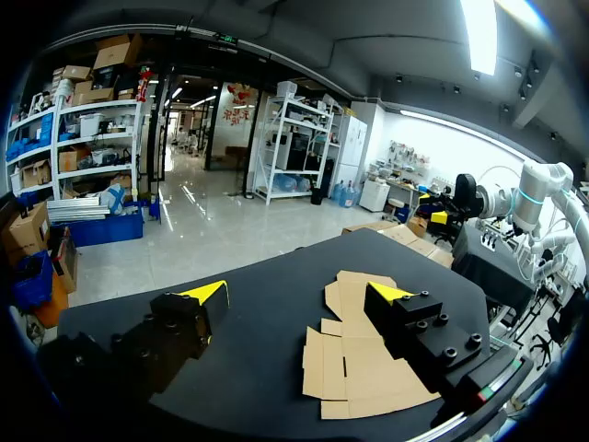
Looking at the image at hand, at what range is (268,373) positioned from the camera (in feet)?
0.74

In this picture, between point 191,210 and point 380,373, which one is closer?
point 380,373

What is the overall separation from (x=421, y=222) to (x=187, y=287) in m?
4.08

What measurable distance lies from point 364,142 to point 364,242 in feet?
13.93

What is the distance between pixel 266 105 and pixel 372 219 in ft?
9.27

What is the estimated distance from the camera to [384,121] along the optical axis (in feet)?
14.42

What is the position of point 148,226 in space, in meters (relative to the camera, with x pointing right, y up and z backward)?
(-1.726, -0.109, -1.796)

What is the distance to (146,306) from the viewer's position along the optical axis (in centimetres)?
26.5

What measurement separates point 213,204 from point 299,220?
131.2 centimetres

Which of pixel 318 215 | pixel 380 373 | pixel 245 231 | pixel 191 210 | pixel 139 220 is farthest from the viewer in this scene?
pixel 318 215

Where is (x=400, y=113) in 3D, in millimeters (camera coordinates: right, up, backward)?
(2741, 2707, -4056)

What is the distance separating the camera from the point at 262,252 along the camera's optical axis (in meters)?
1.88

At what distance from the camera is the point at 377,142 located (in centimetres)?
443.1

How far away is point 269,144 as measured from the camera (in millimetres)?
3180

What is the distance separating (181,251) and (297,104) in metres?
2.62

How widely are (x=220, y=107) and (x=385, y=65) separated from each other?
11.725 ft

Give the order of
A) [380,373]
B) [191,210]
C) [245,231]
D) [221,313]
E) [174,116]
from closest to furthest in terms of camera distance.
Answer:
[221,313] → [380,373] → [245,231] → [191,210] → [174,116]

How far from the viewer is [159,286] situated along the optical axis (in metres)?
1.12

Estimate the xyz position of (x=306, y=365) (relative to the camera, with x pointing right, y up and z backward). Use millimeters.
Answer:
(17, -242, -249)

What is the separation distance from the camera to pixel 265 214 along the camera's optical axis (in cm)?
280.3

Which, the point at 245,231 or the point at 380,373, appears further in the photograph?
the point at 245,231

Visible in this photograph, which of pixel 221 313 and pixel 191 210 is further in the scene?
pixel 191 210

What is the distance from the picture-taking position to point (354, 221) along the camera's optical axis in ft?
10.50
